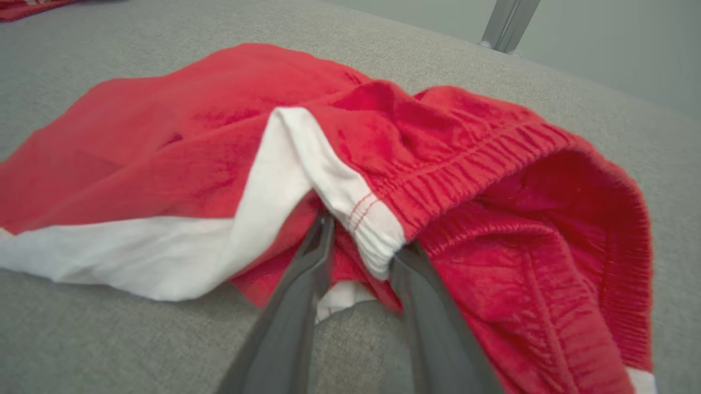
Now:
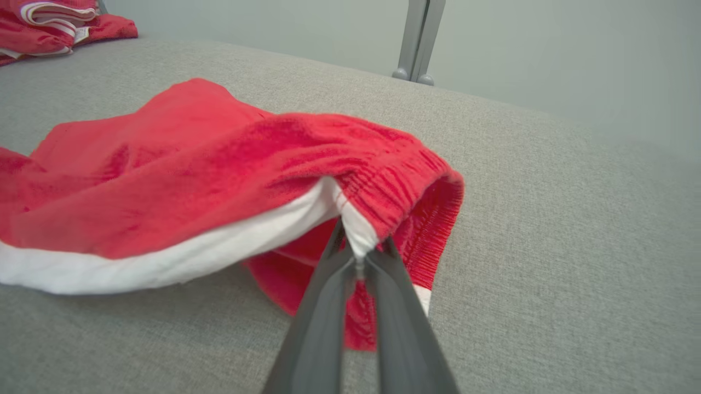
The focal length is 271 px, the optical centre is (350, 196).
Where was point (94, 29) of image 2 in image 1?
out of view
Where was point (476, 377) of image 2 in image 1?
out of view
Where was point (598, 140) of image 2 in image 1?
out of view
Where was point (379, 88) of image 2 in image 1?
[499, 65]
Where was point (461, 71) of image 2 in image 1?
[560, 52]
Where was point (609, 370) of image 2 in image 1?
out of view
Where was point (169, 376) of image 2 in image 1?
out of view
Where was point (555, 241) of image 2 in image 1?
out of view
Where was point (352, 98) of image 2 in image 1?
[472, 75]
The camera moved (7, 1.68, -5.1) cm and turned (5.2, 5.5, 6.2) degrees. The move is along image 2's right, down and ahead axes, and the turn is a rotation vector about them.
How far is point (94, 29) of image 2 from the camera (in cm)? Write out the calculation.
Same point in image 1: out of view, so can't triangulate
Depth ~ 36.9 cm
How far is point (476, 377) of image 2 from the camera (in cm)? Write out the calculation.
Same point in image 1: out of view, so can't triangulate
Depth ~ 13.7 cm
